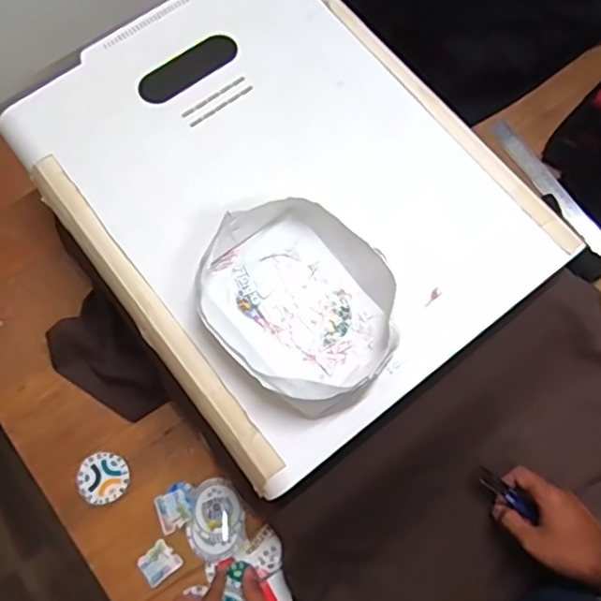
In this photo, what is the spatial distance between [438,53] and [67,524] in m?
0.72

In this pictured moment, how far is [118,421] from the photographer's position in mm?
717

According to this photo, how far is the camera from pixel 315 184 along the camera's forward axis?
647mm

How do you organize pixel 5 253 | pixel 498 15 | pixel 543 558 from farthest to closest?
pixel 5 253, pixel 498 15, pixel 543 558

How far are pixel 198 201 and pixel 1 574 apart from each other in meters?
1.22

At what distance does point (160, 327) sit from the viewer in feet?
1.93

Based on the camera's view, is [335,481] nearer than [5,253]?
Yes

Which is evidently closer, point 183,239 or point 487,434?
point 183,239

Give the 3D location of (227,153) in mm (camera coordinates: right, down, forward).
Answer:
(-78, -158, 655)

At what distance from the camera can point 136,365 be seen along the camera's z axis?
722 mm

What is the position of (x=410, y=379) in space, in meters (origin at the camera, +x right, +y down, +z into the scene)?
(0.102, 0.073, 0.564)

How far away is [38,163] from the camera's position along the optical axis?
644 millimetres

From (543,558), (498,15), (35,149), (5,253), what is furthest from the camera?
(5,253)

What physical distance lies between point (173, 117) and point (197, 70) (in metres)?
0.07

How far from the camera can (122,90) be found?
2.181 ft

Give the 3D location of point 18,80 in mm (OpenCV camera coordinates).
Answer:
(-526, -411, 1138)

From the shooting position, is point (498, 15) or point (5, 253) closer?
point (498, 15)

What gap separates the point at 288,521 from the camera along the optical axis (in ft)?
2.10

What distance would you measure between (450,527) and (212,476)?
272 mm

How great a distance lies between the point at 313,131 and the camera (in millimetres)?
667

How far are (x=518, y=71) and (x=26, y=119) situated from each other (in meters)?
0.59

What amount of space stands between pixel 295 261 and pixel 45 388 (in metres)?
0.36

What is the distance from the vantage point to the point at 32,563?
1.42 meters
